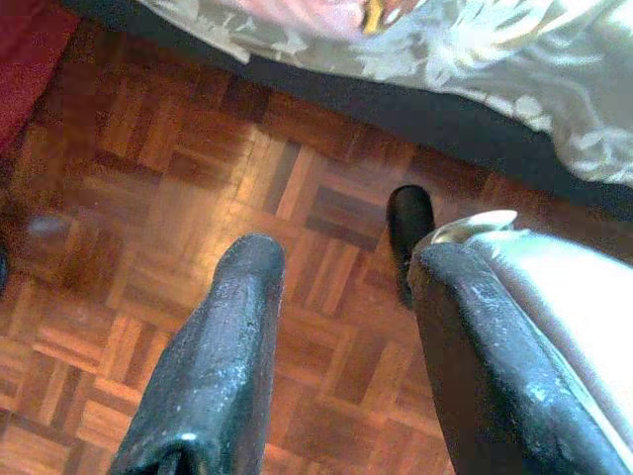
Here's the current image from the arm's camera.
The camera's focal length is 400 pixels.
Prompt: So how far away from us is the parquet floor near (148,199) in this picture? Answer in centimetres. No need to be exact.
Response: Its depth is about 66 centimetres.

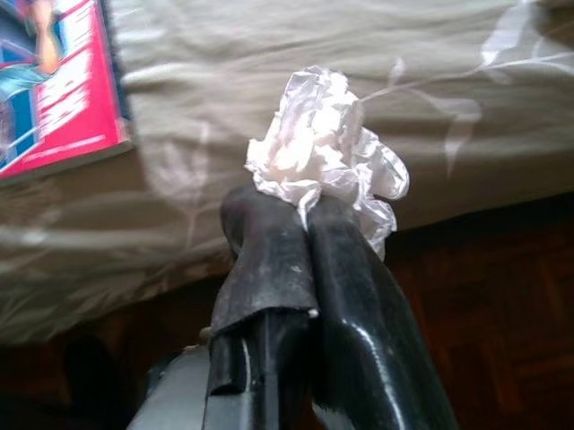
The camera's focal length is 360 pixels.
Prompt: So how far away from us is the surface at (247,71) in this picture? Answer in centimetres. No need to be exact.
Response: Its depth is about 24 centimetres.

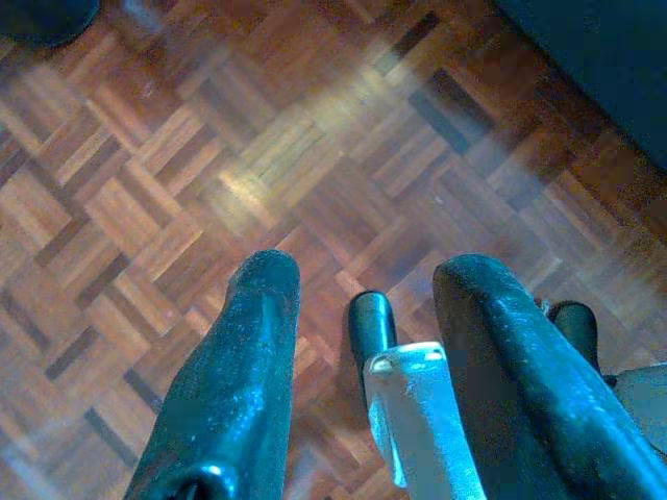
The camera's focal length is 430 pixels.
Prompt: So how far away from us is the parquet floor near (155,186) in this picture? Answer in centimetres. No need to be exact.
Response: Its depth is about 69 centimetres.

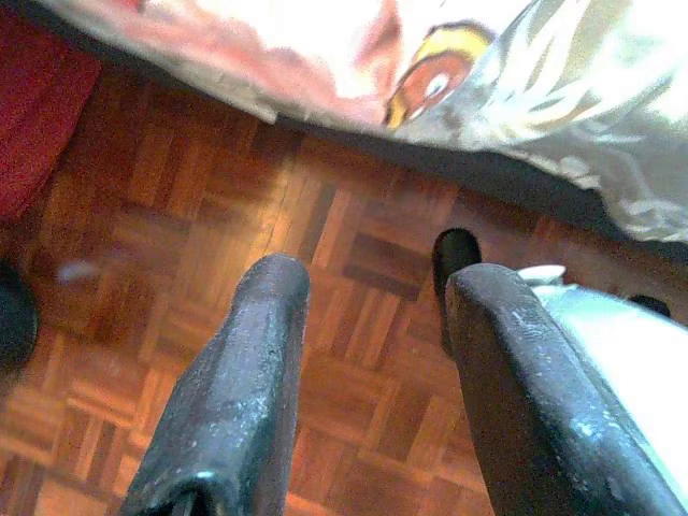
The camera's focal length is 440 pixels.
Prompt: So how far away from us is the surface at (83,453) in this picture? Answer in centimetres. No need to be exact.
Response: Its depth is about 76 centimetres.

